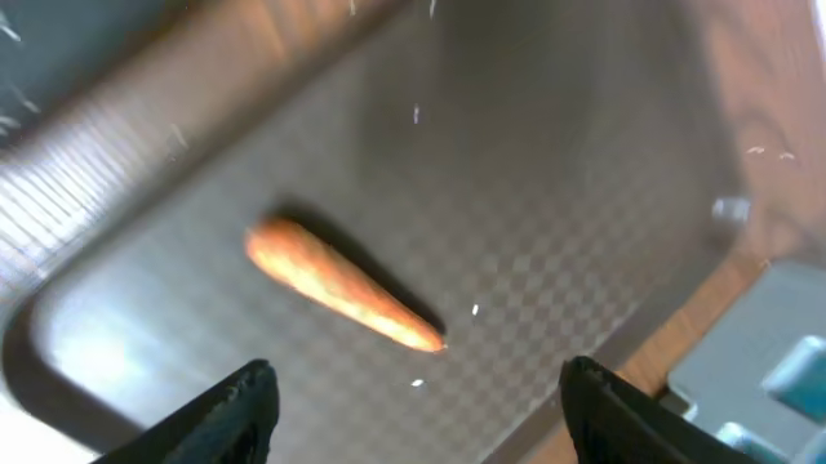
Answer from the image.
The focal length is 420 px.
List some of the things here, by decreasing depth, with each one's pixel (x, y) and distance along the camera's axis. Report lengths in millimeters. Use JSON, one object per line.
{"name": "gray baking tray", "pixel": [540, 181], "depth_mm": 268}
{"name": "orange carrot", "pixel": [284, 250], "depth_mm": 201}

